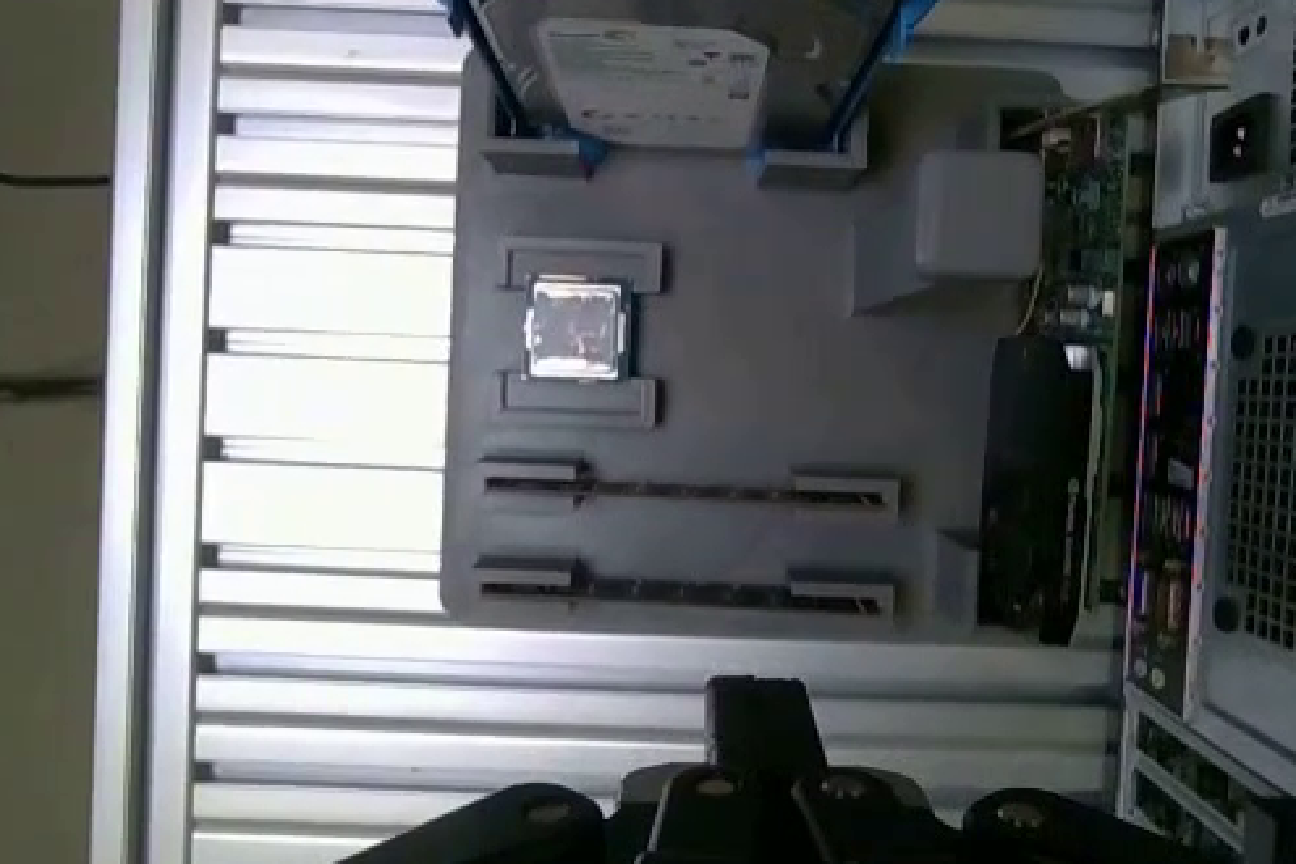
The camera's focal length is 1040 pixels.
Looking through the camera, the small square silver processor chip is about 35.6 cm away.
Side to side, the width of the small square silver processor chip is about 3.5 cm.
